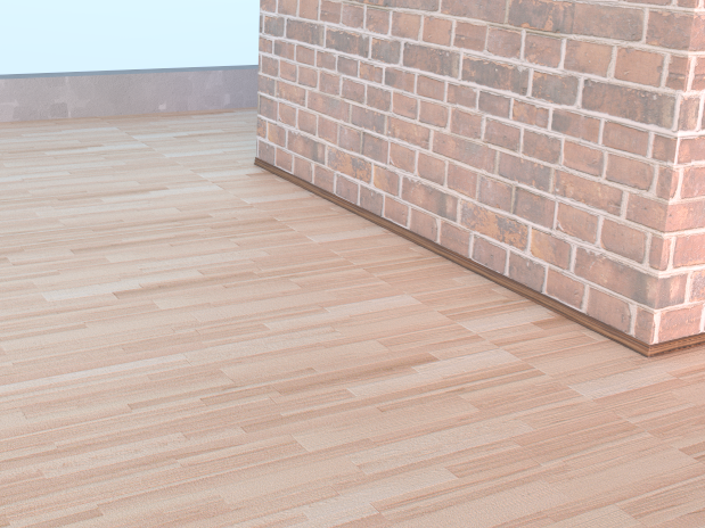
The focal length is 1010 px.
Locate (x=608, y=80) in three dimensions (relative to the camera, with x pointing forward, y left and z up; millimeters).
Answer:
(1627, -410, 295)

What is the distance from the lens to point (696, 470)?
1.31m

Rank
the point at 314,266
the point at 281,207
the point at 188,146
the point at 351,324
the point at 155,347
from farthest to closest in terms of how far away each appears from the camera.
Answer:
the point at 188,146, the point at 281,207, the point at 314,266, the point at 351,324, the point at 155,347

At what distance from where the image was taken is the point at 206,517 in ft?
3.75

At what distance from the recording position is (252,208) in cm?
234

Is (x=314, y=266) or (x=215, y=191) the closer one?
(x=314, y=266)

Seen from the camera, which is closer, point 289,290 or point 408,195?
point 289,290

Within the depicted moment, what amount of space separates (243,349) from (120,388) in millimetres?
222

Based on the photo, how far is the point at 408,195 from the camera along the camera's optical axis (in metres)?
2.16

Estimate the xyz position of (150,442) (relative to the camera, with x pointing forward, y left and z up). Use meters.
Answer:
(1.29, 0.26, -0.23)

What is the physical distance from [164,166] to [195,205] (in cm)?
39

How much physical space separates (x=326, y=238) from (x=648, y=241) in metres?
0.75

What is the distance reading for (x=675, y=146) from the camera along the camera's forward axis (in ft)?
5.03

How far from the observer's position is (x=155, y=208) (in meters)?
2.30

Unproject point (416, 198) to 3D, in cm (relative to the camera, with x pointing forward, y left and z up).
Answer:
(213, -13, 14)

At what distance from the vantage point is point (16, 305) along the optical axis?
1.70 m

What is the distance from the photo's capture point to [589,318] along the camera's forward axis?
174 cm

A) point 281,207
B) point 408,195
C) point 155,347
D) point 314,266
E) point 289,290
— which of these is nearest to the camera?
point 155,347

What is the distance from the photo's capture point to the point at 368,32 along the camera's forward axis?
7.23 feet

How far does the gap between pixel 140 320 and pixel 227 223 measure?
584 millimetres

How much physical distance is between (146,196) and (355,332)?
0.93 metres

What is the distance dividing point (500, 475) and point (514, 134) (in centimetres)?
76

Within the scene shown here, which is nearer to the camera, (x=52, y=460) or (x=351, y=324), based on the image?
(x=52, y=460)
